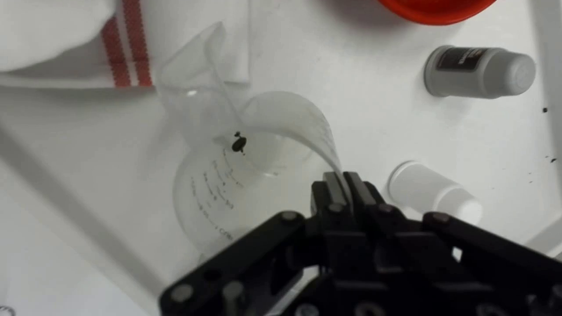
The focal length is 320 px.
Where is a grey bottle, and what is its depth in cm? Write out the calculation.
Pixel: (465, 72)
Endpoints: (478, 98), (480, 47)
Size in pixels = sqrt((480 - 478)^2 + (98 - 47)^2) = 51 px
Real size: about 4.0 cm
Depth = focal length * real size / size in pixels = 320 * 4.0 / 51 = 25.1 cm
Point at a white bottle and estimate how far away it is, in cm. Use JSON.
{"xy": [421, 189], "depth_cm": 28.4}
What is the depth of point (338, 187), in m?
0.149
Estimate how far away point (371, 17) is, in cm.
25.5
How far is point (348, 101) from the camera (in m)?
0.271
